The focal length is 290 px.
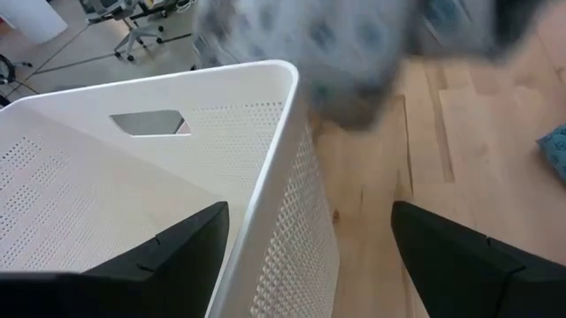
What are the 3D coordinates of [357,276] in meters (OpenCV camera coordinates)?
(0.071, 0.113, 0.279)

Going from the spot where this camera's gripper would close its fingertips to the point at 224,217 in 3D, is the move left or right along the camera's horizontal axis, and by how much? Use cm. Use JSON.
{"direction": "left", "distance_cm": 3.2}

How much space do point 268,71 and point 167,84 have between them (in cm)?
7.6

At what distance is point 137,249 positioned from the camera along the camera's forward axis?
67mm

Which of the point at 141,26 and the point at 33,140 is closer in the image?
the point at 33,140

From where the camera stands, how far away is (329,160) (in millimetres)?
380

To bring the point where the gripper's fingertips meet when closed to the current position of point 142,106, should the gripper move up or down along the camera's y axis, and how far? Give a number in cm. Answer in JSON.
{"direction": "up", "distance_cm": 6.1}

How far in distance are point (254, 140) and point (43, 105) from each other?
0.666 ft

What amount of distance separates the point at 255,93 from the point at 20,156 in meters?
0.25

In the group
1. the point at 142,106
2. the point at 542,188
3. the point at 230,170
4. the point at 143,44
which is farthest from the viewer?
the point at 143,44

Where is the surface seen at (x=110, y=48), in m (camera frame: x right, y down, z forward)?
(-2.264, -1.470, 3.677)

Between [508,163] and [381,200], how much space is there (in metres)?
0.14

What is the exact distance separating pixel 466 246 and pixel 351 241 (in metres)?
0.24

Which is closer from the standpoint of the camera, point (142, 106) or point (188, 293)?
point (188, 293)

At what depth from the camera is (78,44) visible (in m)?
4.27

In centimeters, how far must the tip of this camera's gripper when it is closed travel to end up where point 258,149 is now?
11.4

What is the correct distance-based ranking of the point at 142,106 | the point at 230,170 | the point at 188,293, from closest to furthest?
1. the point at 188,293
2. the point at 142,106
3. the point at 230,170

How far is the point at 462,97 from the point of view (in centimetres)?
37.4

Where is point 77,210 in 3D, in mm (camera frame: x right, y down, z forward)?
(-219, 52, 299)

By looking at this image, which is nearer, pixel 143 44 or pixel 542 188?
pixel 542 188

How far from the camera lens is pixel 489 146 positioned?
32.0 centimetres

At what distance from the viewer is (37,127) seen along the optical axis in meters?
0.27

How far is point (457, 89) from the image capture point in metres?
0.39

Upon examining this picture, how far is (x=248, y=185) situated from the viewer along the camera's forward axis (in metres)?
0.26

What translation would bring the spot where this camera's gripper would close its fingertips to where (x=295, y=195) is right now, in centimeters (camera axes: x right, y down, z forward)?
(-0.5, -0.2, 3.2)

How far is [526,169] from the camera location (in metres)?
0.29

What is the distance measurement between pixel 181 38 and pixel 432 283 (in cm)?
370.2
